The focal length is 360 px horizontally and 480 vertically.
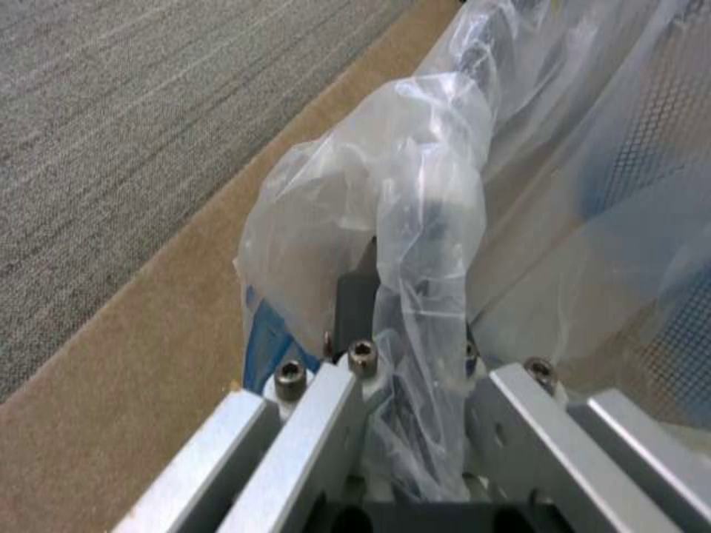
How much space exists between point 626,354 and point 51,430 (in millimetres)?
502

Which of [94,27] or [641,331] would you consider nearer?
[641,331]

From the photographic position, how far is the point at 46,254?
429mm

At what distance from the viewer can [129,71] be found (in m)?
0.559

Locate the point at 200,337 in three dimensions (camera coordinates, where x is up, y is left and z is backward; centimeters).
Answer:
(-6.3, 19.3, -44.7)

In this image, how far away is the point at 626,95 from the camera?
0.565 ft

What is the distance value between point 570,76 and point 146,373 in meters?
0.449

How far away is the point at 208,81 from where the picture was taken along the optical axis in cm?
60.5

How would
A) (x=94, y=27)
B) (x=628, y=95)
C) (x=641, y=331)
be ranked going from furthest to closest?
(x=94, y=27), (x=641, y=331), (x=628, y=95)

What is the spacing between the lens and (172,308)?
450 millimetres

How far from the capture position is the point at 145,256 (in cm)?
46.6

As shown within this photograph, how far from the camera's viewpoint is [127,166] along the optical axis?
0.503m

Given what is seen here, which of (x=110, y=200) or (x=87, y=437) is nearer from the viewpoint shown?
(x=87, y=437)

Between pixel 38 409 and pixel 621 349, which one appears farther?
pixel 38 409

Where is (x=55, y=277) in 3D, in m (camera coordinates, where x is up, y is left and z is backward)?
(-0.007, 0.356, -0.423)

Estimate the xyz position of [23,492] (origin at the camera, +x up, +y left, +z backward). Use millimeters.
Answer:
(-160, 319, -343)

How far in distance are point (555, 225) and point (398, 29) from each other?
0.765 m

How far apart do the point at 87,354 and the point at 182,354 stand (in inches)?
3.87

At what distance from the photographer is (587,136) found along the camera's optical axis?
0.179m

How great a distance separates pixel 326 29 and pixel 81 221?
0.537 m

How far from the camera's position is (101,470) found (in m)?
0.367

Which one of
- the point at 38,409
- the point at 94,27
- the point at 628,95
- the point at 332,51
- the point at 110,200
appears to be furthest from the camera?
the point at 332,51

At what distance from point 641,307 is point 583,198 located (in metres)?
0.057
